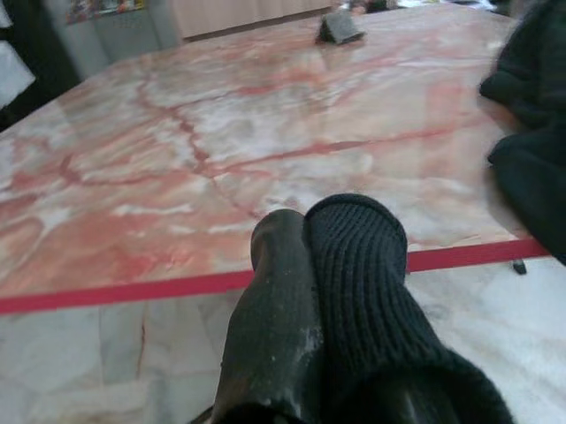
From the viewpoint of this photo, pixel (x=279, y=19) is 1.26 metres away.
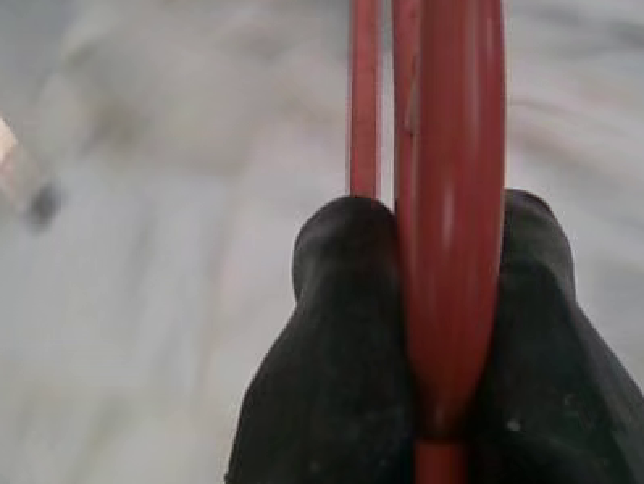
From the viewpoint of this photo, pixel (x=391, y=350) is 0.06 metres away.
